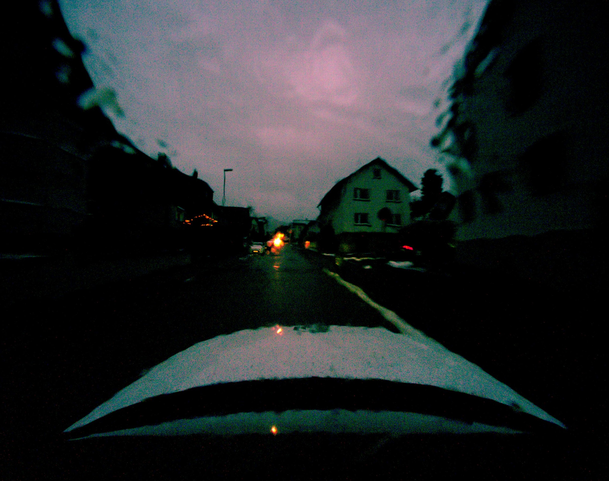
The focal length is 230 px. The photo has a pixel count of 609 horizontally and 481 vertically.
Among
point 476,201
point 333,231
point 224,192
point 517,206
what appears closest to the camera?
point 517,206

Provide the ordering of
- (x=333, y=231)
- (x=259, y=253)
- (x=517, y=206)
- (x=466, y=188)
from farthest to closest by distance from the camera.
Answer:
(x=333, y=231), (x=259, y=253), (x=466, y=188), (x=517, y=206)

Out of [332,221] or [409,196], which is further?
[332,221]

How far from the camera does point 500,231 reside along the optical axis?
7417 millimetres

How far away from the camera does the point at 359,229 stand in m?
26.8

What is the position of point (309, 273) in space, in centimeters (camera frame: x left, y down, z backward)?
(-4, 168, -1115)

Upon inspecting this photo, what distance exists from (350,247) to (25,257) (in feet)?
78.8

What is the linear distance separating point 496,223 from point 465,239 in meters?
2.94

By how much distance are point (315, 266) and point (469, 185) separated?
29.1 ft

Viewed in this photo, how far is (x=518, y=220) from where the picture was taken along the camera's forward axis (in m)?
6.45

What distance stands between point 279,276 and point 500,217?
8.46 meters

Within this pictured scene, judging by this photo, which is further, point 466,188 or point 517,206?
point 466,188

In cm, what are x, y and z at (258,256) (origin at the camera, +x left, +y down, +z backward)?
(589, 197, -2641)

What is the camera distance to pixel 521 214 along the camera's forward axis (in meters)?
6.33

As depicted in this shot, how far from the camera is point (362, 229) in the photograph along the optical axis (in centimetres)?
2692

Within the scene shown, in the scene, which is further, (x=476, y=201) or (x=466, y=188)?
(x=466, y=188)

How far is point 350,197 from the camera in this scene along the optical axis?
2692 cm

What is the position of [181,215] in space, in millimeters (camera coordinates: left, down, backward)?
(13512, -2520, -24243)

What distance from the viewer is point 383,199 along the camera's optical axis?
2764cm

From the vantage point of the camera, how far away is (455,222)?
11.7 metres

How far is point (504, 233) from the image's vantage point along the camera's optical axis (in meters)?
7.19

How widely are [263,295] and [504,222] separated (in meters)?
7.87

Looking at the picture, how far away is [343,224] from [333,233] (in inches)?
63.6
